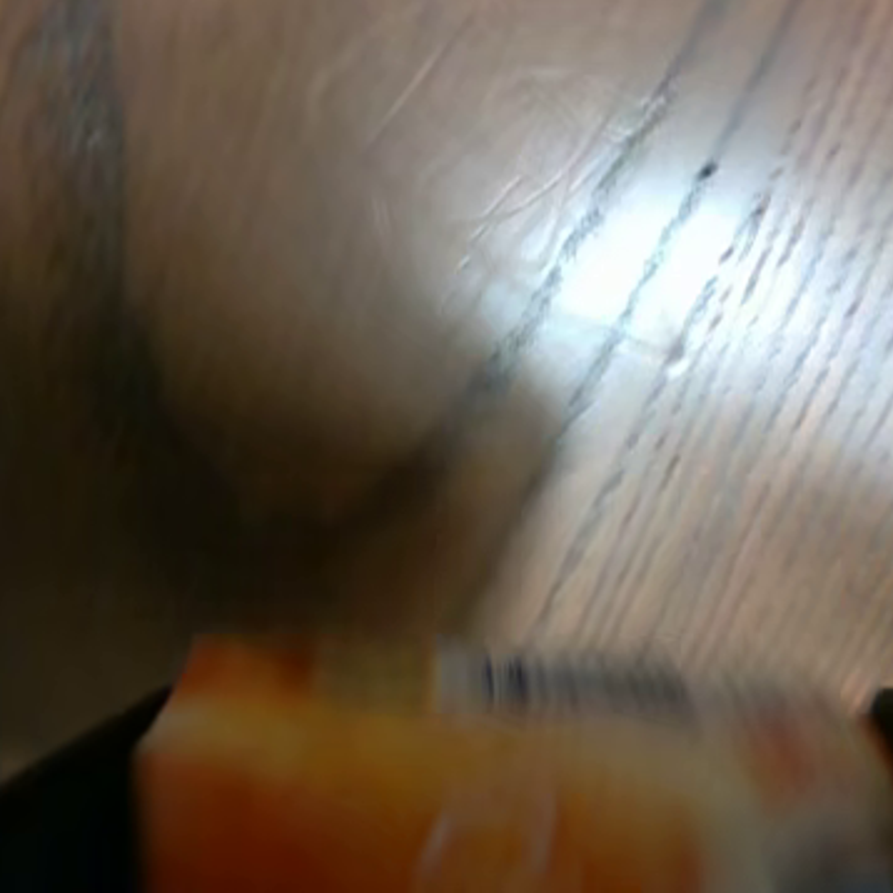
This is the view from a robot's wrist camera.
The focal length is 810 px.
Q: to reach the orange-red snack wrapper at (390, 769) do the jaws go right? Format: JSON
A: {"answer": false}
